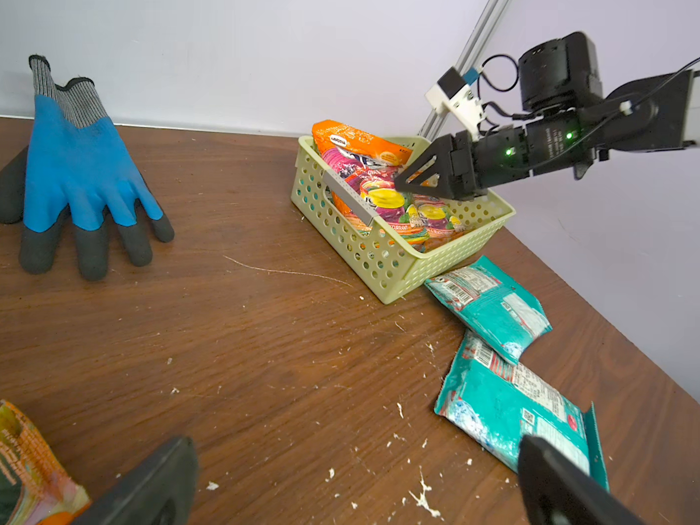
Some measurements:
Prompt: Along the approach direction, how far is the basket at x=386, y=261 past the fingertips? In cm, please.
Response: 25.5

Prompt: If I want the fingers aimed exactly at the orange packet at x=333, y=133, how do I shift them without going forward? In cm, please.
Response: left 2.4 / up 2.1

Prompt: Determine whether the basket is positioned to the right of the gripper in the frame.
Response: Yes.

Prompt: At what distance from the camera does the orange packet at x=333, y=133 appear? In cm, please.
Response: 43.6

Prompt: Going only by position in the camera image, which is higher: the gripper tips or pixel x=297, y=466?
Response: The gripper tips.

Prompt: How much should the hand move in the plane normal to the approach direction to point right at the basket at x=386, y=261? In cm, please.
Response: right 3.7 / down 8.3

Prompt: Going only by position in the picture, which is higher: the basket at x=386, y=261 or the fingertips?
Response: The basket at x=386, y=261.

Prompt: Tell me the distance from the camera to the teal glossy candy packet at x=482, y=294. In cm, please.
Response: 42.2

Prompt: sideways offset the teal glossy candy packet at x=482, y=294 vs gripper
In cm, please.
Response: right 16.4

